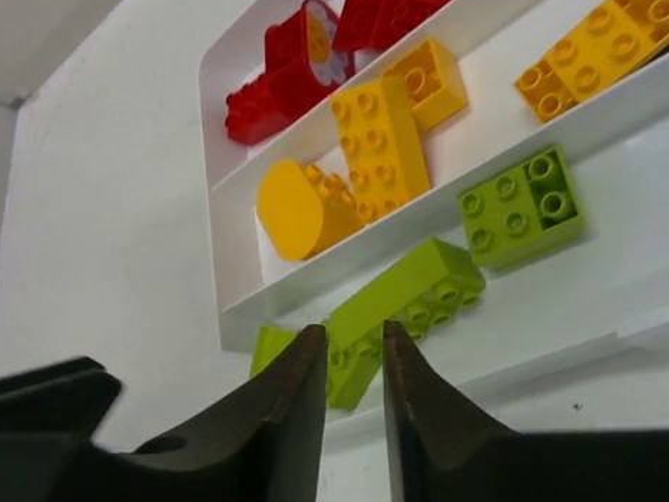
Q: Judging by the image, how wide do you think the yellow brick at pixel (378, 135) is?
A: Something like 0.035 m.
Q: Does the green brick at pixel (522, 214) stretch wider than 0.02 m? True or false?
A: True
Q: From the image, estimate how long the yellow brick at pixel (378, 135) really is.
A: close to 0.055 m
